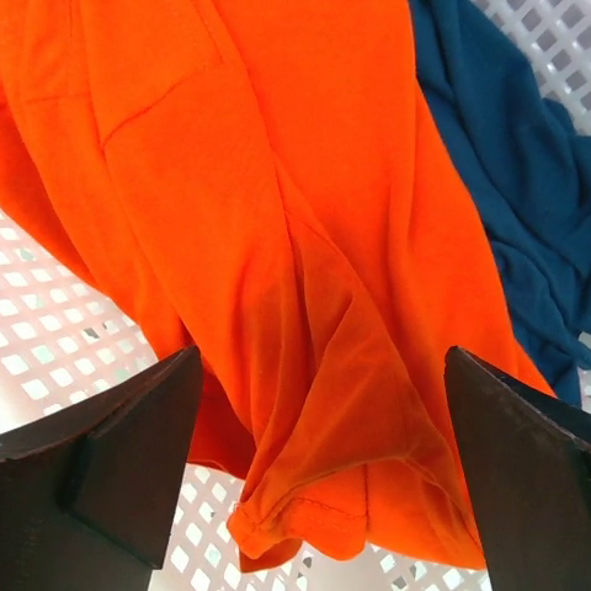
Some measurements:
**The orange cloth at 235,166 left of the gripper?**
yes

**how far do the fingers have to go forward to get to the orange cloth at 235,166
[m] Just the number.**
0.066

